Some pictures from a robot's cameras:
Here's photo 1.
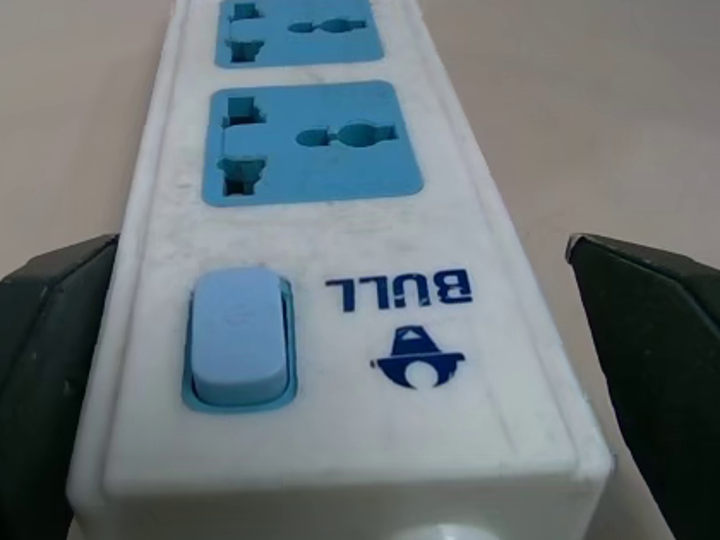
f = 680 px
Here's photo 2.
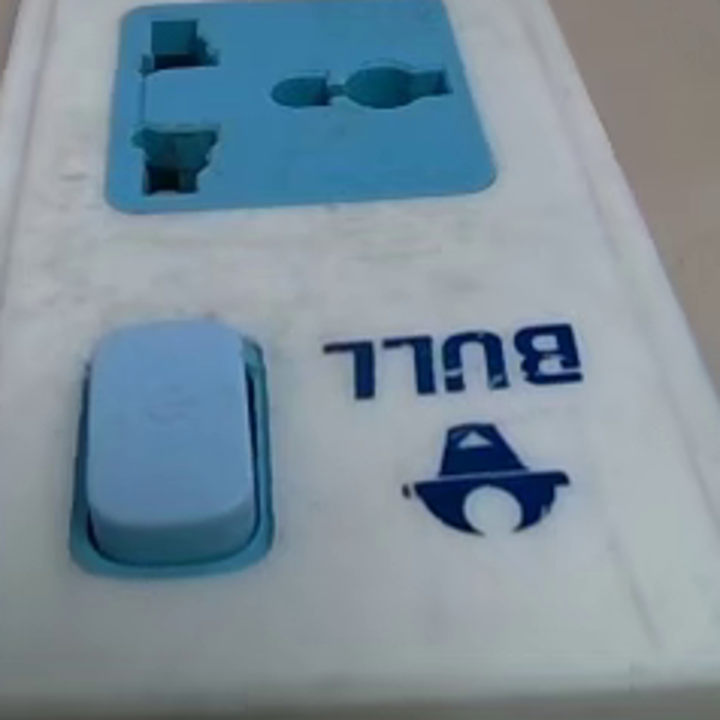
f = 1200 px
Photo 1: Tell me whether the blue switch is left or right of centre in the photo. left
